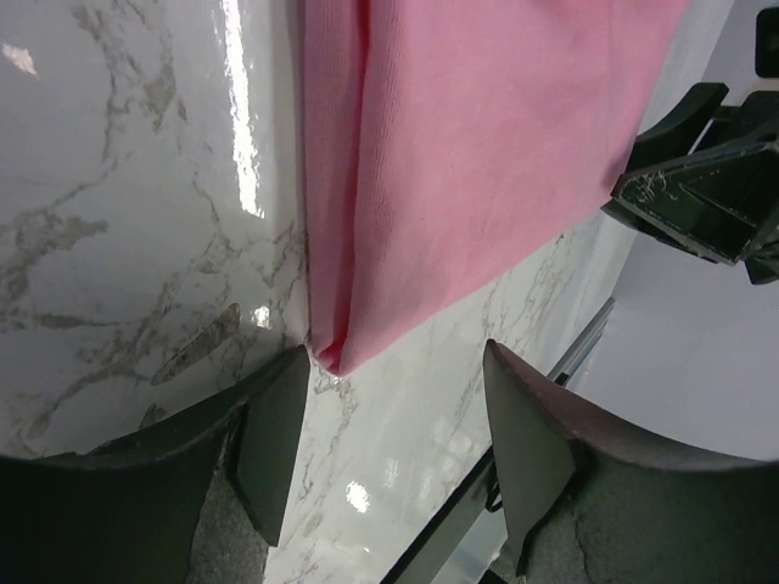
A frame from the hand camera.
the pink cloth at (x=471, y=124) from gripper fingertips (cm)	7
